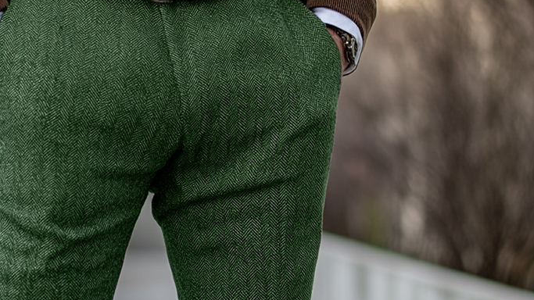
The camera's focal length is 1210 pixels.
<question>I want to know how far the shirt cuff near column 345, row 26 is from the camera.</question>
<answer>approx. 1.64 m</answer>
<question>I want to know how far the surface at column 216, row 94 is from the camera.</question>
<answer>approx. 1.48 m</answer>
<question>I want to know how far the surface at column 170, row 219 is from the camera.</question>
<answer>approx. 1.55 m</answer>
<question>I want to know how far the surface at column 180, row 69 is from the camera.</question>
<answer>approx. 1.47 m</answer>
